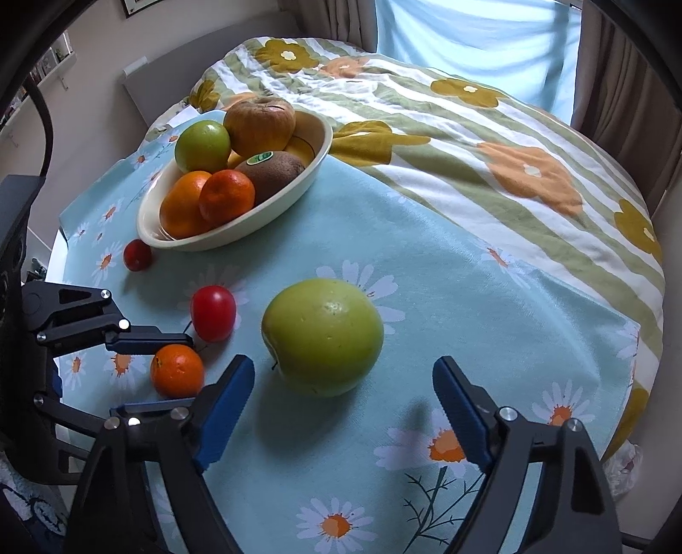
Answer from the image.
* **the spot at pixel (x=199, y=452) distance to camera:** 6 cm.
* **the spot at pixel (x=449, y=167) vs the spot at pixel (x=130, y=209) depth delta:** 18 cm.
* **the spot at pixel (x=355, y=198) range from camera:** 20 cm.
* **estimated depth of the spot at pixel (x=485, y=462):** 6 cm.
